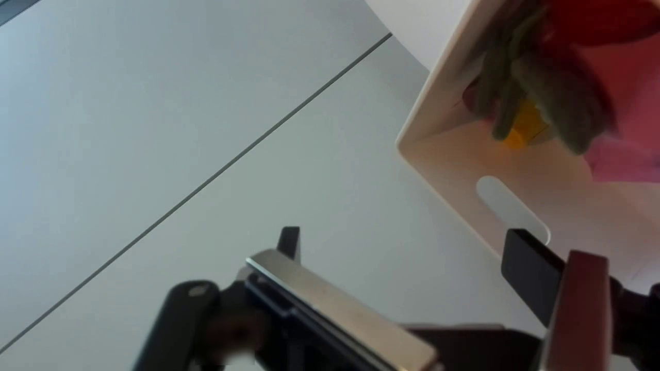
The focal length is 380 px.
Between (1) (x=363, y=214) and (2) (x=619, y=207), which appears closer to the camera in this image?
(2) (x=619, y=207)

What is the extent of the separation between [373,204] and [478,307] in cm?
21.1

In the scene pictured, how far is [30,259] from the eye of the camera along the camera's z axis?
612 mm

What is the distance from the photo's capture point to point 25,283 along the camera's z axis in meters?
0.605

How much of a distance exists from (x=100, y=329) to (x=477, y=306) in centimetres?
56.8

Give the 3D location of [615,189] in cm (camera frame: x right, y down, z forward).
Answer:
(32.6, 0.3, 43.5)

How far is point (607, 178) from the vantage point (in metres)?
0.356

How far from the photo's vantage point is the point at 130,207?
0.626m

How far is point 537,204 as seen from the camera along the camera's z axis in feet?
1.399

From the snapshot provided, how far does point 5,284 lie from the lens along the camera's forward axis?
605 millimetres

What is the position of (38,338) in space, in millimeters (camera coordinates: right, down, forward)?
(-455, 235, 587)

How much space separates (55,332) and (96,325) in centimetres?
6.4

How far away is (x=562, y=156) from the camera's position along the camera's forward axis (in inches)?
17.72

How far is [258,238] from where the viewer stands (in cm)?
59.2

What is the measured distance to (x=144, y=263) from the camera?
604 mm

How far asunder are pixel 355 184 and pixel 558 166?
27.9 cm

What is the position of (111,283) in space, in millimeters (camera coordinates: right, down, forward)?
(-350, 152, 601)

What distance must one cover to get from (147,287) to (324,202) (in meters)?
0.308

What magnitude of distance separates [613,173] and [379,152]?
1.072 feet

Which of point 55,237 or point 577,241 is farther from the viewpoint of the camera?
point 55,237

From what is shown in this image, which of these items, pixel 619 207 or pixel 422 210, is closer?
pixel 619 207
